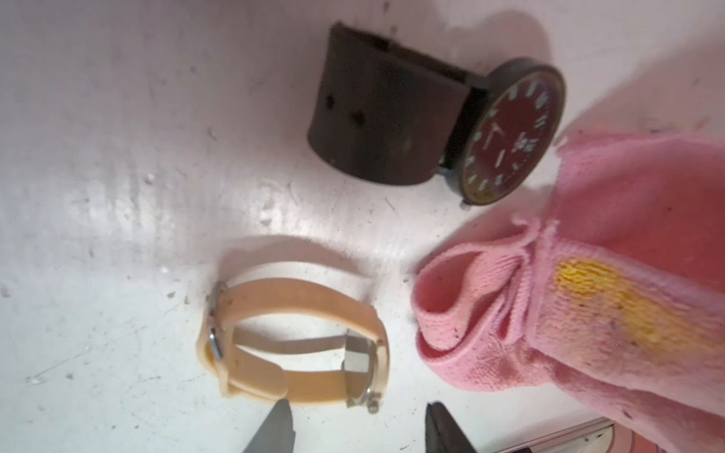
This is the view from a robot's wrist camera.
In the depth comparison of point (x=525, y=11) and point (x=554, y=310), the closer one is point (x=525, y=11).
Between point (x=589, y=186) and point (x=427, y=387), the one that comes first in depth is point (x=589, y=186).
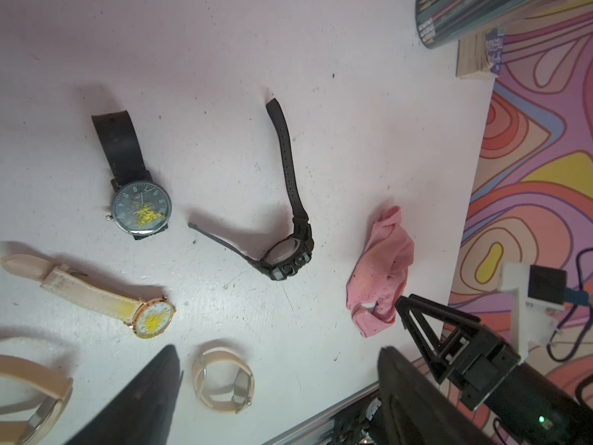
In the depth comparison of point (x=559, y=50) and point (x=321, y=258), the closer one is point (x=321, y=258).
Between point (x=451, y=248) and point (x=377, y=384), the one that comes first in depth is point (x=377, y=384).
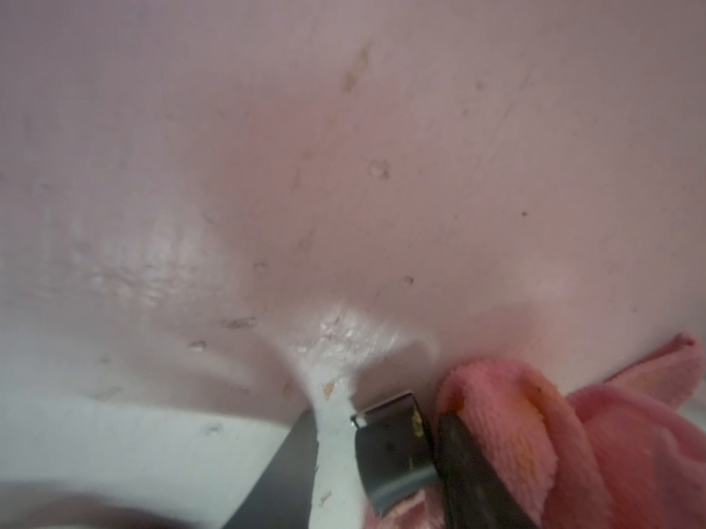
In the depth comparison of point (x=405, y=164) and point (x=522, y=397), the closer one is point (x=405, y=164).
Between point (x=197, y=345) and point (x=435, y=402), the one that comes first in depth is point (x=197, y=345).
